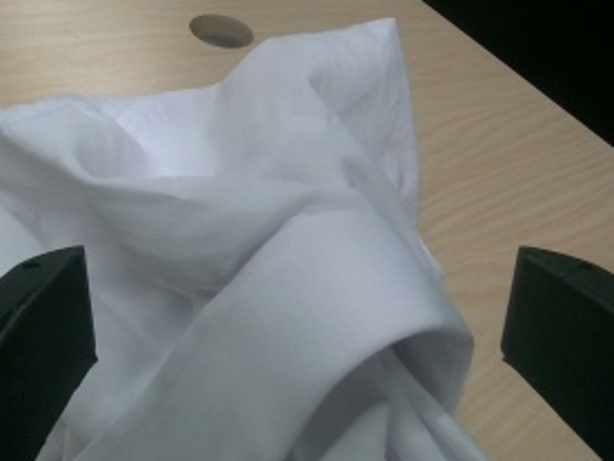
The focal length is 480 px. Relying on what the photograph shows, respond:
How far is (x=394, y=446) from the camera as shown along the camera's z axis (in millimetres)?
119

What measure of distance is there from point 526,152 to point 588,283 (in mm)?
315

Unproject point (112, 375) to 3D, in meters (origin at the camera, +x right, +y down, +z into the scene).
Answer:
(-0.051, 0.038, 0.120)

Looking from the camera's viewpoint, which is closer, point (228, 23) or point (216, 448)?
point (216, 448)

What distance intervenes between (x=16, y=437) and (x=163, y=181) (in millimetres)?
66

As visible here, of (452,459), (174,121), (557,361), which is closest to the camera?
(557,361)

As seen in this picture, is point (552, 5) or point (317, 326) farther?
point (552, 5)

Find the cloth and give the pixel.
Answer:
[223, 206]

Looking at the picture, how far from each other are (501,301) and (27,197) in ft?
0.75

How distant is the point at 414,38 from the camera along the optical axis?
45.1cm

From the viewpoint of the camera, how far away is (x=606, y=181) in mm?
375

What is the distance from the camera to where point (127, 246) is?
118 mm

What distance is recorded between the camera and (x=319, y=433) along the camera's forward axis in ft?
0.34

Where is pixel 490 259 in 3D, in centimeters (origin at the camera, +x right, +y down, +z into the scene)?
(10.1, 1.6, 28.3)

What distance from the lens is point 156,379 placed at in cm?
11.9

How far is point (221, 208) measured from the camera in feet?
0.38

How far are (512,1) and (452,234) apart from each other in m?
0.95

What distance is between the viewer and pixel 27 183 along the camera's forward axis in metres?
0.14
